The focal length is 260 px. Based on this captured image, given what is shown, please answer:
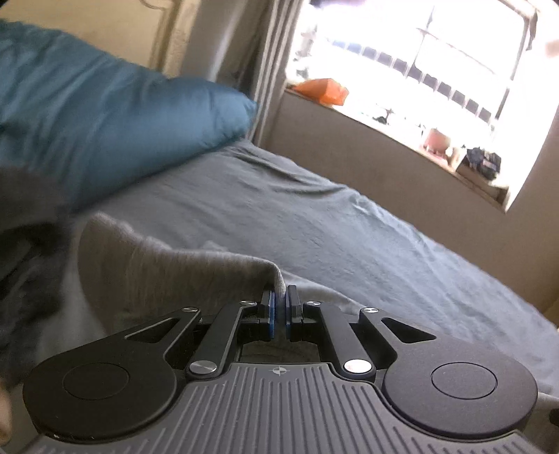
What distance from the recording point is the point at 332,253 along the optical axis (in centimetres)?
45.6

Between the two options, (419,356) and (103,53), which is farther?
(103,53)

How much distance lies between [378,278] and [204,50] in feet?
3.995

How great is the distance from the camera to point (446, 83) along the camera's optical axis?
138.7 centimetres

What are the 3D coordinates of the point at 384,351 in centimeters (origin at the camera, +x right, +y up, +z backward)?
(3.2, -3.8, -7.1)

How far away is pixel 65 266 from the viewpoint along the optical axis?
24.5 cm

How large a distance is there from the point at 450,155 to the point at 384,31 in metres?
1.032

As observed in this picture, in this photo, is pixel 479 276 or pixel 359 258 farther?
pixel 479 276

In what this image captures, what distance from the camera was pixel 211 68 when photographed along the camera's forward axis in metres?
1.081

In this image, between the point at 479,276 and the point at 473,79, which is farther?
the point at 473,79

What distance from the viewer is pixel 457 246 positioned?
46.39 inches

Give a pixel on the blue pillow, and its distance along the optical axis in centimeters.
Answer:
(105,126), 32.4 centimeters

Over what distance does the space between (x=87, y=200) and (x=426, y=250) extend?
72.6 centimetres

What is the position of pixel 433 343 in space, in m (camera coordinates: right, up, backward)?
(0.047, -0.035, -0.066)

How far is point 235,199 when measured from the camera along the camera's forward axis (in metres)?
0.492

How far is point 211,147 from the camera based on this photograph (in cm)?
62.0

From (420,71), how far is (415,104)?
0.883 ft

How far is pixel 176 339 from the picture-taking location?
7.4 cm
